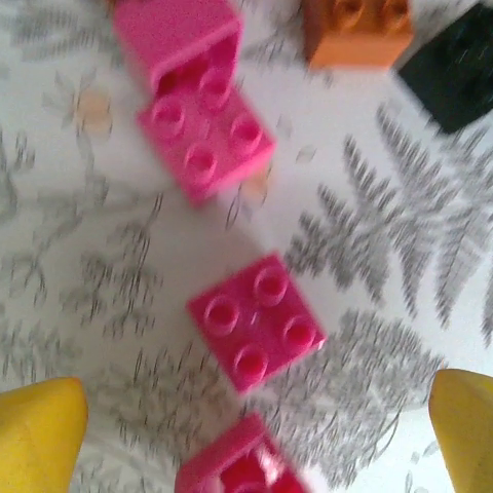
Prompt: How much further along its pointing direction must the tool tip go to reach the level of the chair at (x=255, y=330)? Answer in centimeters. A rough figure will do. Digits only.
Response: chair not visible

Prompt: Say whether the magenta two-by-two brick at (x=256, y=321) is less than 1 centimetre from the pincer tips. (yes/no)
Response: no

